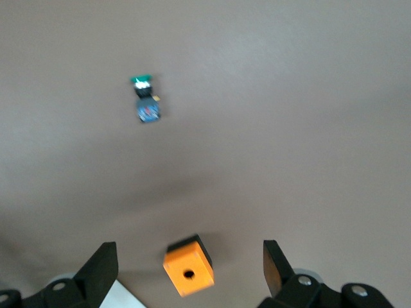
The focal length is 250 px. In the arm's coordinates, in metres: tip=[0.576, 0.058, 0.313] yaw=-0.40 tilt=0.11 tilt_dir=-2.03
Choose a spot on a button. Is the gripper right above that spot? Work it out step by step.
Button: at (148, 103)
Spot straight below the gripper: (200, 148)
Offset right in the picture ≈ -0.089 m
Offset up in the picture ≈ 0.085 m
Picture right, in the arm's axes = (cos(yaw), sin(yaw)) = (cos(-0.40), sin(-0.40)) = (0.921, -0.389)
Picture up, in the arm's axes = (-sin(yaw), cos(yaw)) = (0.389, 0.921)
Move = offset right × picture right + offset up × picture up = -0.089 × (0.921, -0.389) + 0.085 × (0.389, 0.921) = (-0.049, 0.113) m
Target = tip + move = (0.576, 0.058) + (-0.049, 0.113) = (0.527, 0.171) m
Distance to move = √((-0.049)² + 0.113²) = 0.123 m
Lined up (within 0.02 m)? 0.123 ≥ 0.02, so no
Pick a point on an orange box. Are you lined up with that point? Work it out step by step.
Orange box: at (188, 265)
Spot straight below the gripper: (200, 148)
Offset right in the picture ≈ -0.026 m
Offset up in the picture ≈ -0.212 m
Picture right, in the arm's axes = (cos(yaw), sin(yaw)) = (cos(-0.40), sin(-0.40)) = (0.921, -0.389)
Picture up, in the arm's axes = (-sin(yaw), cos(yaw)) = (0.389, 0.921)
Move = offset right × picture right + offset up × picture up = -0.026 × (0.921, -0.389) + (-0.212) × (0.389, 0.921) = (-0.106, -0.185) m
Target = tip + move = (0.576, 0.058) + (-0.106, -0.185) = (0.470, -0.127) m
Distance to move = √((-0.106)² + (-0.185)²) = 0.213 m
Lined up (within 0.02 m)? 0.213 ≥ 0.02, so no
